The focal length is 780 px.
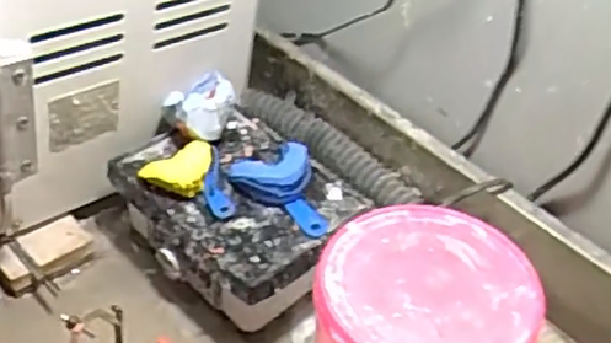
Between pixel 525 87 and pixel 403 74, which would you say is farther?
pixel 403 74

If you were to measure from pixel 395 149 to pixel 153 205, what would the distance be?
26.0 centimetres

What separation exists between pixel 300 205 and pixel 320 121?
0.165 metres

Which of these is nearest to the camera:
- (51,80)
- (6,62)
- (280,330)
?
(6,62)

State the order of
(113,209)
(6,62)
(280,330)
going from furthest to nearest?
1. (113,209)
2. (280,330)
3. (6,62)

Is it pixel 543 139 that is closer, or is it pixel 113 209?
pixel 543 139

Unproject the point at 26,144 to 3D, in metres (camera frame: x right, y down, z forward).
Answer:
(-0.218, -0.021, 0.603)

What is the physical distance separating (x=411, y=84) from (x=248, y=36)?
0.169 meters

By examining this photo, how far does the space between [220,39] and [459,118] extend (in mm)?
242

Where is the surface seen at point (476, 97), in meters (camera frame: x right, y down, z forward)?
(0.159, -0.069, 0.734)

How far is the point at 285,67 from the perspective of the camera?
0.888 meters

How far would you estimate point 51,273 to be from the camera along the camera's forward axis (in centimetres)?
71.5

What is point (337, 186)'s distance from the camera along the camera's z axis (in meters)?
0.729

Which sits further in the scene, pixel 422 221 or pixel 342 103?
pixel 342 103

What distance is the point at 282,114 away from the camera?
854 mm

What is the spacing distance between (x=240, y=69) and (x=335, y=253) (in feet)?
0.965

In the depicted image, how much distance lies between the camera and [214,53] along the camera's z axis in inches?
29.79

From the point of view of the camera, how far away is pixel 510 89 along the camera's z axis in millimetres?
704

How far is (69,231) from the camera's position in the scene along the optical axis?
747mm

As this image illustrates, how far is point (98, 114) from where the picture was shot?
27.37 inches

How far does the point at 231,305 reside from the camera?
27.72 inches

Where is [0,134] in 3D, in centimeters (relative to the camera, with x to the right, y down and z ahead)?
(-22.6, -2.7, 57.1)

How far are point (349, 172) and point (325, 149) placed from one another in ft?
0.132
